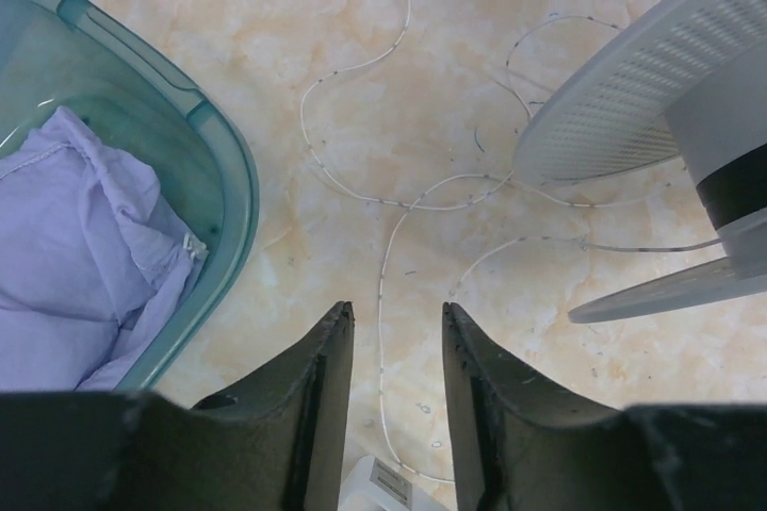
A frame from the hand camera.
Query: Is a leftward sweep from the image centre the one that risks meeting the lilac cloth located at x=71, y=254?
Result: Yes
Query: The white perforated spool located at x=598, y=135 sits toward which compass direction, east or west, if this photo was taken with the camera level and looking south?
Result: West
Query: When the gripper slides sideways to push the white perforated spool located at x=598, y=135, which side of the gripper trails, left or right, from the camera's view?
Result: Left
